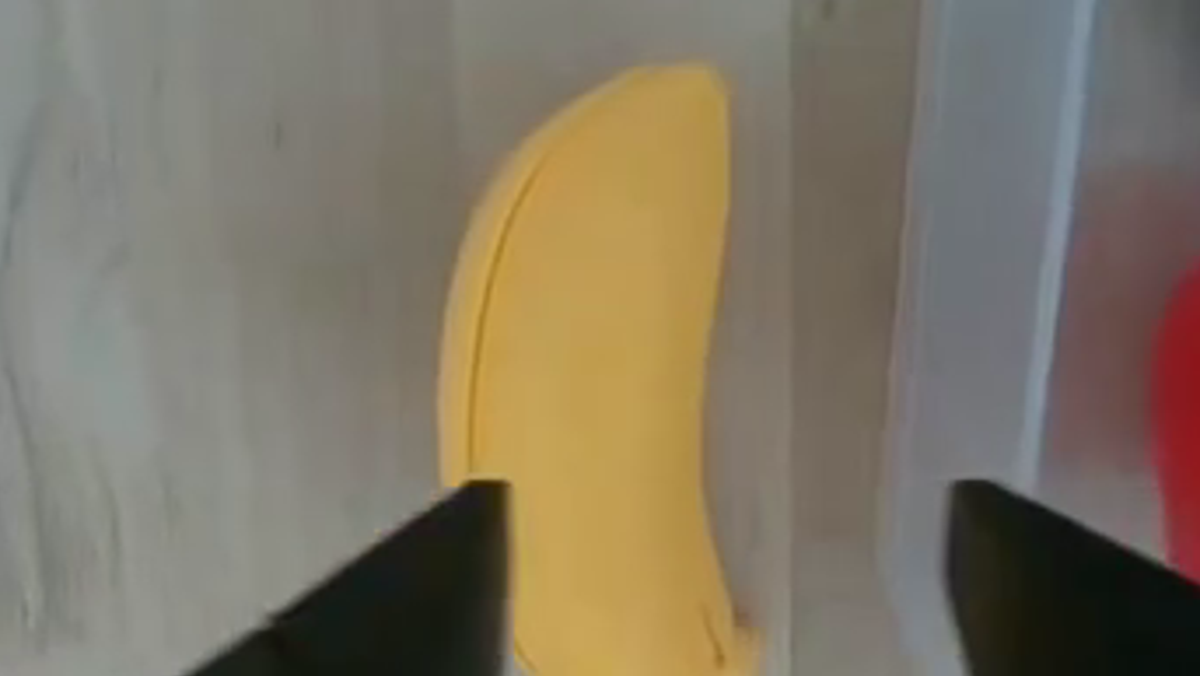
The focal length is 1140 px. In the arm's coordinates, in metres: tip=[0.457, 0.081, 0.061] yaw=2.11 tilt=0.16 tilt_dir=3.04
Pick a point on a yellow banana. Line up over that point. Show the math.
Yellow banana: pixel (582, 302)
Spot straight below the gripper: (688, 427)
Error right in the image ~ -0.014 m
Error up in the image ~ 0.018 m
Image right, in the arm's axes = (cos(yaw), sin(yaw)) = (cos(2.11), sin(2.11)) = (-0.513, 0.858)
Image up, in the arm's axes = (-sin(yaw), cos(yaw)) = (-0.858, -0.513)
Move = error right * image right + error up * image up = -0.014 * (-0.513, 0.858) + 0.018 * (-0.858, -0.513) = (-0.008, -0.021) m
Target = tip + move = (0.457, 0.081) + (-0.008, -0.021) = (0.449, 0.060) m
Length of the move = sqrt((-0.008)**2 + (-0.021)**2) = 0.022 m
Lined up before moving (within 0.02 m)? 0.022 >= 0.02, so no
